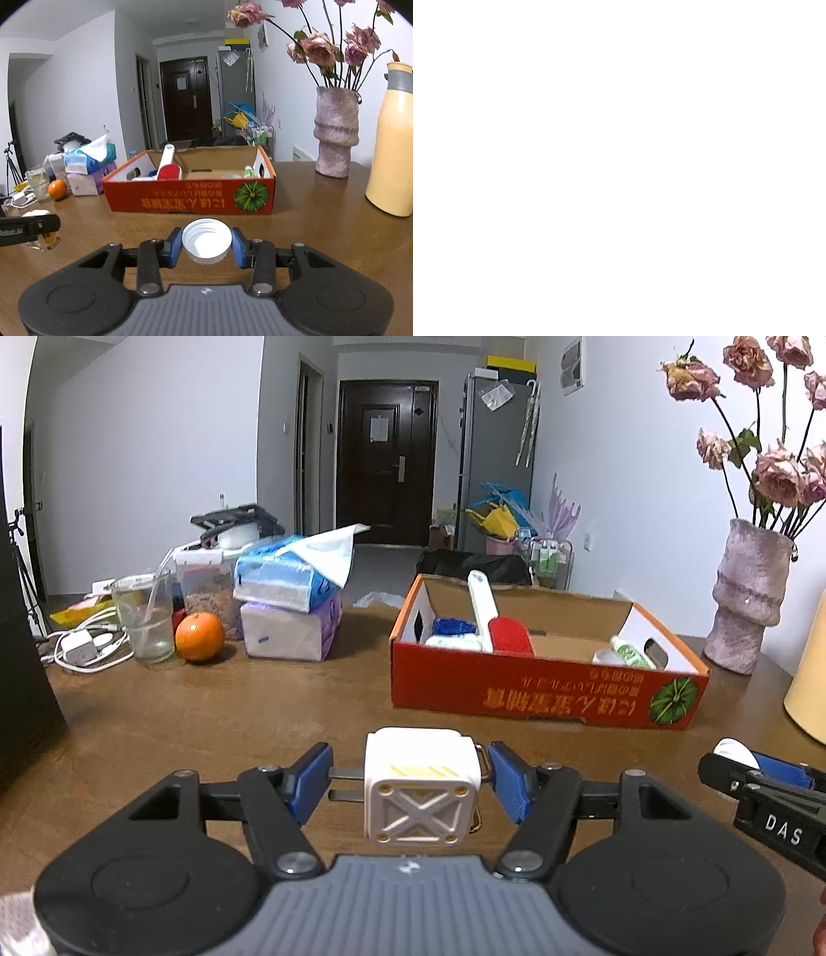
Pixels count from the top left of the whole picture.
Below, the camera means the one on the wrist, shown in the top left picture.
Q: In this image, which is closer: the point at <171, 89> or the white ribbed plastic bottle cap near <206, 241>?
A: The white ribbed plastic bottle cap near <206, 241>, it seems.
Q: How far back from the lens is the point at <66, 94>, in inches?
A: About 86.4 inches from the camera.
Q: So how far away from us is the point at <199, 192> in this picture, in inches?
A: Looks like 12.6 inches.
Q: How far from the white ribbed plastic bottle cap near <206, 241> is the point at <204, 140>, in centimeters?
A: Looks like 148.5 centimeters.
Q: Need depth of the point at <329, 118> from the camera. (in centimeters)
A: Roughly 38.5 centimeters.
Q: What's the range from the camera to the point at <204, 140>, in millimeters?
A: I'd estimate 1559 millimeters.
